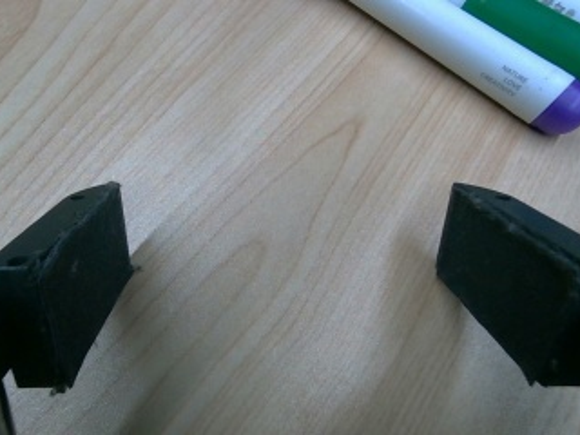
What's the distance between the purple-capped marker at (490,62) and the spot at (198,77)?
roughly 3 in
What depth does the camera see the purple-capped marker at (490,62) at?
roughly 5 in
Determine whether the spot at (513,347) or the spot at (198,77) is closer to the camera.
the spot at (513,347)
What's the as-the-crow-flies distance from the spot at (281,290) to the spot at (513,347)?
roughly 2 in
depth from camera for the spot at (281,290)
roughly 4 in
